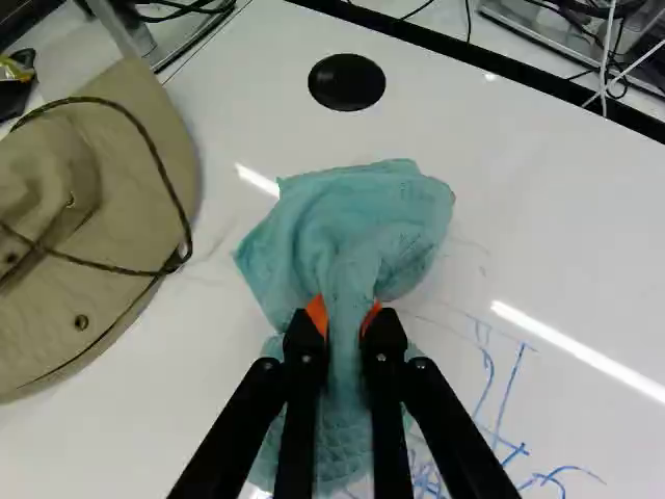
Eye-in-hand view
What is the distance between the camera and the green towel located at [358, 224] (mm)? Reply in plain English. The green towel located at [358, 224] lies at roughly 150 millimetres from the camera.
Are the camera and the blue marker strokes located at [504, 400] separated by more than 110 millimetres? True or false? true
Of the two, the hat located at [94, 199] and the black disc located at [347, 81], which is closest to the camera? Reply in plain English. Of the hat located at [94, 199] and the black disc located at [347, 81], the shallower in depth is the hat.
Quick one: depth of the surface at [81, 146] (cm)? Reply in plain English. Relative to the camera, the surface at [81, 146] sits at a depth of 20.4 centimetres.
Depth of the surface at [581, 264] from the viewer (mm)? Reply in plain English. The distance from the camera to the surface at [581, 264] is 220 millimetres.
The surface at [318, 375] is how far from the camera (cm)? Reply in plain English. Measured from the camera, the surface at [318, 375] is 10.7 centimetres away.
